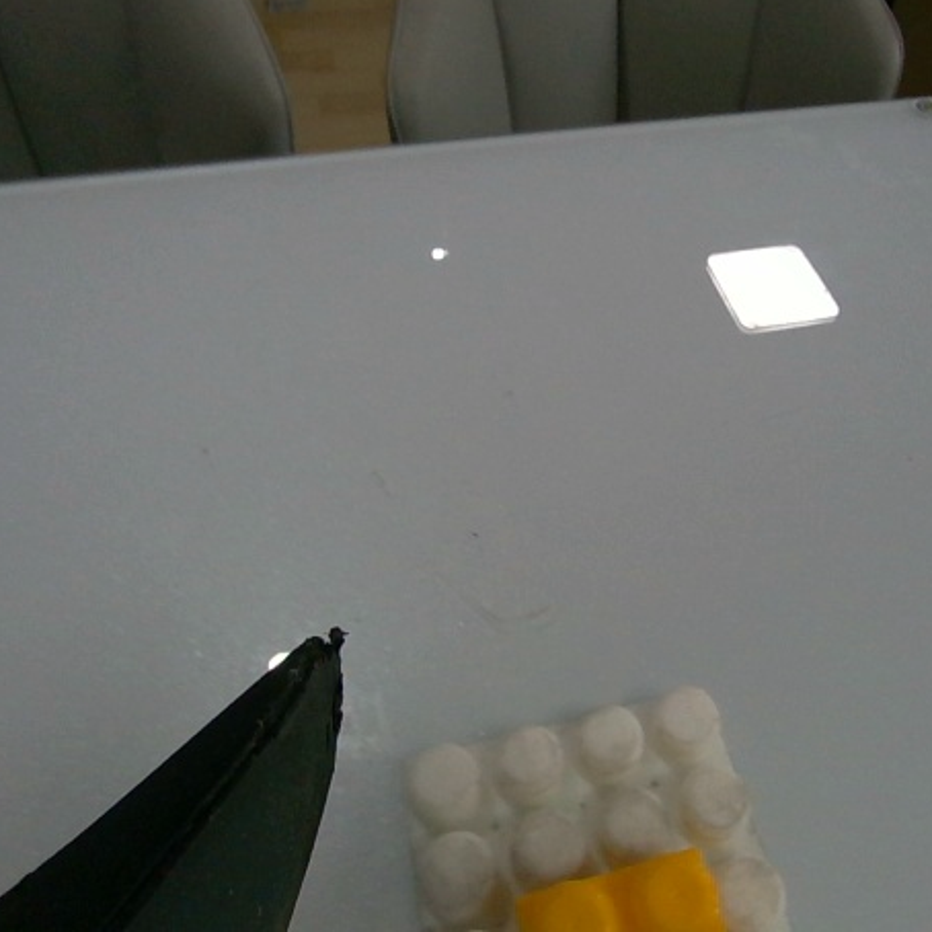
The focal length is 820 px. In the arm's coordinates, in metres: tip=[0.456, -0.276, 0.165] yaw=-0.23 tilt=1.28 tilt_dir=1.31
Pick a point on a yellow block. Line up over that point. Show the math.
Yellow block: at (620, 902)
Where the gripper would land: below the picture
Gap right in the picture ≈ 0.027 m
Gap up in the picture ≈ 0.017 m
Picture right, in the arm's axes = (cos(yaw), sin(yaw)) = (cos(-0.23), sin(-0.23)) = (0.974, -0.228)
Picture up, in the arm's axes = (-sin(yaw), cos(yaw)) = (0.228, 0.974)
Move = gap right × picture right + gap up × picture up = 0.027 × (0.974, -0.228) + 0.017 × (0.228, 0.974) = (0.030, 0.010) m
Goal = tip + move = (0.456, -0.276) + (0.030, 0.010) = (0.486, -0.266) m
Length of the move = √(0.030² + 0.010²) = 0.032 m
Lined up before the move (within 0.02 m)? 0.032 ≥ 0.02, so no
